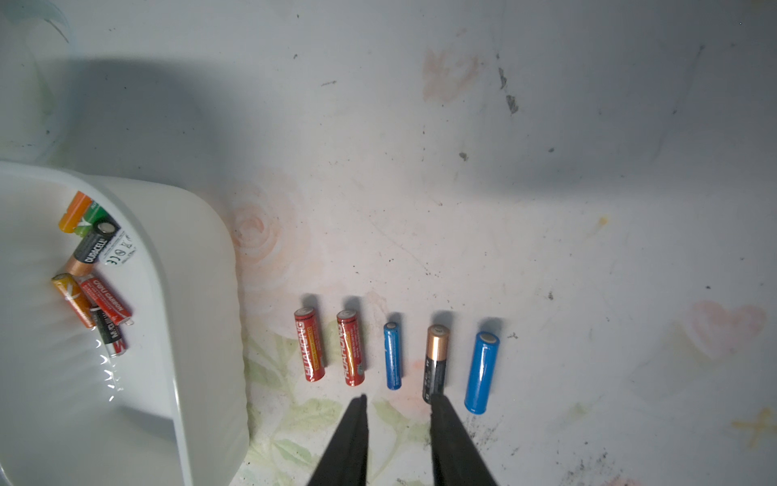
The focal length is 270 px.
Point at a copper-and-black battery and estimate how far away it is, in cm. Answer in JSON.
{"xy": [114, 343], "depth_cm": 22.5}
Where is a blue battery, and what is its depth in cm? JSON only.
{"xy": [487, 341], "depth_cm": 16.4}
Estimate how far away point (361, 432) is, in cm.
7.7
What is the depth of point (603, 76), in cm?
13.1
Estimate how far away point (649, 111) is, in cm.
13.2
